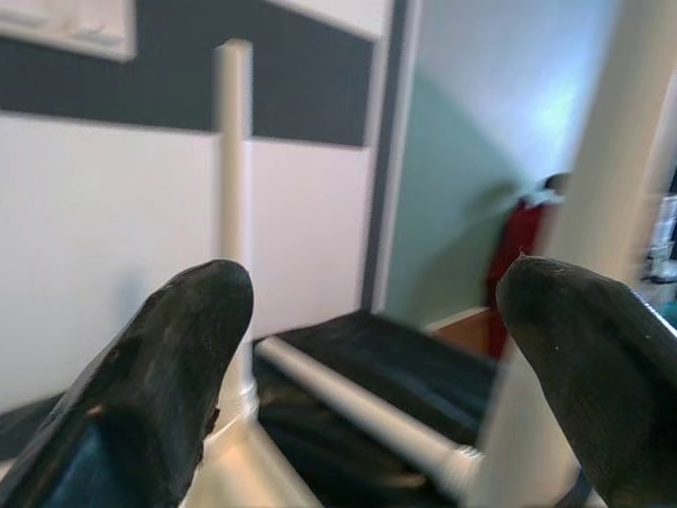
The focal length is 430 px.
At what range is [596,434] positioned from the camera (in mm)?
70

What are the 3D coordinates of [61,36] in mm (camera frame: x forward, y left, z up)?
(455, 307, 237)

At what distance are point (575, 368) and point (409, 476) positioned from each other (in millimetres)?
455

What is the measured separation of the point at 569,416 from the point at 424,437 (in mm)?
458

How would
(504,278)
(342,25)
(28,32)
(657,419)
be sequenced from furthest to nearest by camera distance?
(342,25)
(28,32)
(504,278)
(657,419)

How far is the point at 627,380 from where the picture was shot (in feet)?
0.210

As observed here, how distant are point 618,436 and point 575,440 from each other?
0.010 metres

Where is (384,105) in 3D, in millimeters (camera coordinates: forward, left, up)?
(907, -86, 318)

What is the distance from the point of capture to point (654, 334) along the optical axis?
64 millimetres

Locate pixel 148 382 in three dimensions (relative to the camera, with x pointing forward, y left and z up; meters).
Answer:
(0.059, 0.027, -0.018)

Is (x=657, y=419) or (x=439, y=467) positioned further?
(x=439, y=467)

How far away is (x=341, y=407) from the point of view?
564mm

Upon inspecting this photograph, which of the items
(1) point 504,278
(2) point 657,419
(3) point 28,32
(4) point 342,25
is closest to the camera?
(2) point 657,419

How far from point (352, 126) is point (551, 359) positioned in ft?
2.684

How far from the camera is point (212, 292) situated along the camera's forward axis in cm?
8.0

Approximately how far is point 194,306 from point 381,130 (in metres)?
0.897

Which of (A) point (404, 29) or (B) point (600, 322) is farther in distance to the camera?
(A) point (404, 29)

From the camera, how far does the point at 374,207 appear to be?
3.179 ft

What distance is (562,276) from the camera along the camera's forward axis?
0.082 metres

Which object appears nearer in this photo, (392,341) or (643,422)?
(643,422)

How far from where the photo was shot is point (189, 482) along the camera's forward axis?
0.074 m

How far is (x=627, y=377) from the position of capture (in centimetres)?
6.4
